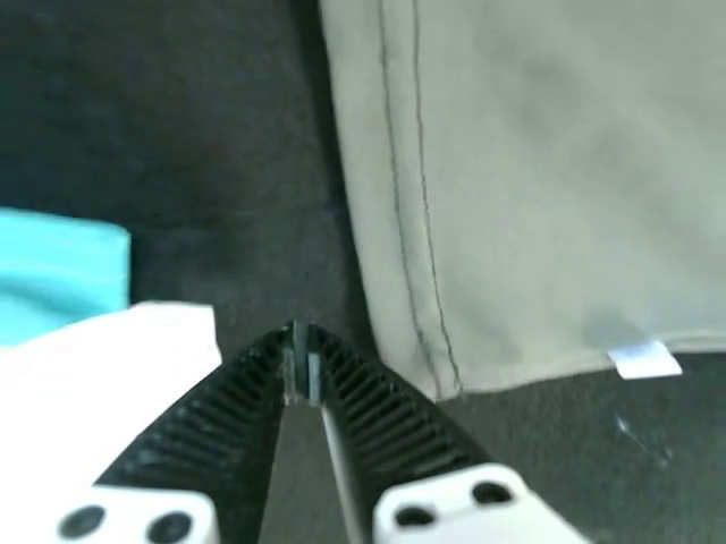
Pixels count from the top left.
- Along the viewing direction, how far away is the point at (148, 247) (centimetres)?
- 17.8 centimetres.
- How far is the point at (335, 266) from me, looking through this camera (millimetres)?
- 185 millimetres.
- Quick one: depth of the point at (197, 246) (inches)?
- 7.1 inches.
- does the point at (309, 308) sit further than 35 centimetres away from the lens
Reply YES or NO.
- NO.
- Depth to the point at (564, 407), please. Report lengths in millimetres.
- 210 millimetres.
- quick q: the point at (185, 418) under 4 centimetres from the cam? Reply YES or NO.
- NO.
